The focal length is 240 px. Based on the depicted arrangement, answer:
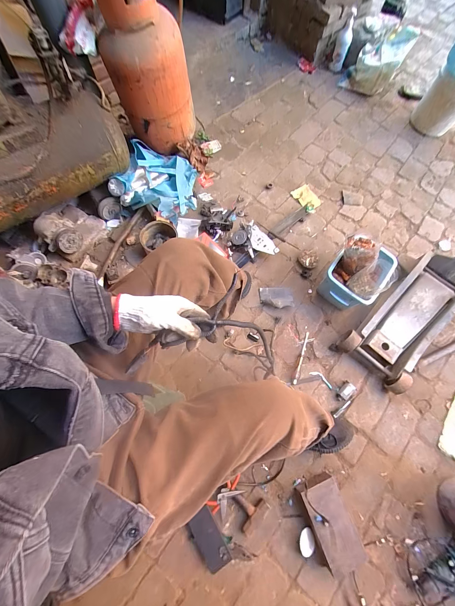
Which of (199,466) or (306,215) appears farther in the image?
(306,215)

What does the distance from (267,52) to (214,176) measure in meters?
1.337

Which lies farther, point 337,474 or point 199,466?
point 337,474

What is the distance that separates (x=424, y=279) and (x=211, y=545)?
1.159m

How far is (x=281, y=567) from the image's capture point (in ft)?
2.375

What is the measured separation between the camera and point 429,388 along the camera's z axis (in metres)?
0.914

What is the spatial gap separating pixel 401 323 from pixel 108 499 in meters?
1.025

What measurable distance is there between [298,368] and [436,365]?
1.773 feet

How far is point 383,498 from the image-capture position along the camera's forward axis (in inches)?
31.19

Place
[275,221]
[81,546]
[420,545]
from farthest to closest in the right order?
[275,221] > [420,545] > [81,546]

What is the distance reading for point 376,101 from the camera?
1.542m

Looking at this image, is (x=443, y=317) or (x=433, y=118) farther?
(x=433, y=118)

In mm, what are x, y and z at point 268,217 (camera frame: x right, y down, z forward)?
(193, -406, 1154)

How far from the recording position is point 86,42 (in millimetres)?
707

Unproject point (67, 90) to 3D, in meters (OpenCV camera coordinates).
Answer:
(-0.469, -0.626, 0.715)

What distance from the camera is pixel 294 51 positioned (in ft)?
5.765

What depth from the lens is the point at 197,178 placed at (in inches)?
46.36

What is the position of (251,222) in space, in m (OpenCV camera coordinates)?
(0.106, -0.363, 1.098)

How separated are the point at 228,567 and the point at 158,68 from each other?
156.8 cm

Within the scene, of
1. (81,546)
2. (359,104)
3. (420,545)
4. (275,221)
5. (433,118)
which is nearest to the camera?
(81,546)

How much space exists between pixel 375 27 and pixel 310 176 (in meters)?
1.222

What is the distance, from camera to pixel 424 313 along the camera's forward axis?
0.914 m

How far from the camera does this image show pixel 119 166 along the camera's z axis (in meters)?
0.921
